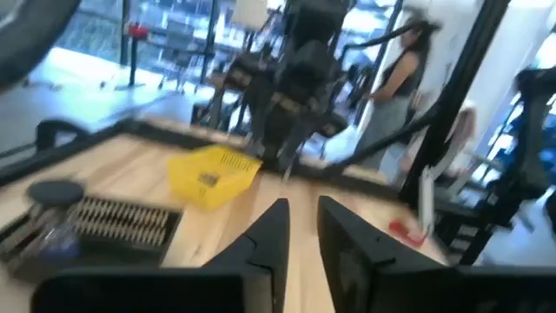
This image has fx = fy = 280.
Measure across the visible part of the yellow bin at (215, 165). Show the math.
Actual span ~ 14.4 cm
Edges: (170, 159), (244, 189)
Apparent span = sqrt((244 - 170)**2 + (189 - 159)**2) = 80 px
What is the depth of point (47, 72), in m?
3.777
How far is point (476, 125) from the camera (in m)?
1.924
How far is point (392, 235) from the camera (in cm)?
55.0
